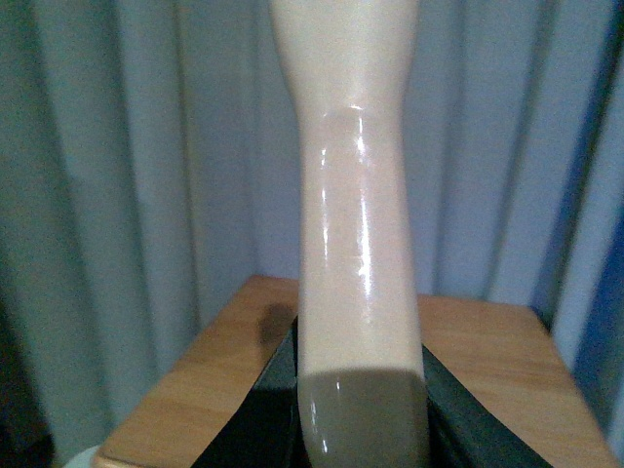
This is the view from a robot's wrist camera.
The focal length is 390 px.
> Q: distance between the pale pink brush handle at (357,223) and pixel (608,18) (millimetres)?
About 556 millimetres
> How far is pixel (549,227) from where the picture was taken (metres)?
About 0.555 metres
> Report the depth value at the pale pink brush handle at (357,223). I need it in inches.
About 3.0 inches
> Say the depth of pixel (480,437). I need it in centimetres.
About 6.2 centimetres
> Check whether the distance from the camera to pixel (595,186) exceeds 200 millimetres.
Yes
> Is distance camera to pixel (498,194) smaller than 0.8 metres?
Yes
